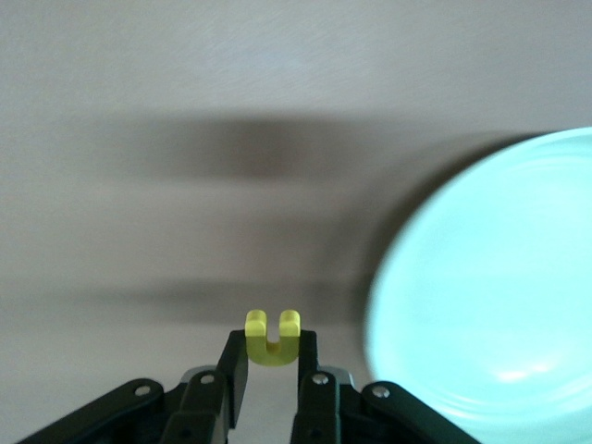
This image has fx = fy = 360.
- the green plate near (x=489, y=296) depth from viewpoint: 208mm
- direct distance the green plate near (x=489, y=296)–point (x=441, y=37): 144mm
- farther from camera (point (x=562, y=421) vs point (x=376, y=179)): Point (x=562, y=421)
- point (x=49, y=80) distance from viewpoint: 170mm
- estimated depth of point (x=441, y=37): 168mm
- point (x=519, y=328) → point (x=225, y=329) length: 178mm
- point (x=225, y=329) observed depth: 215mm
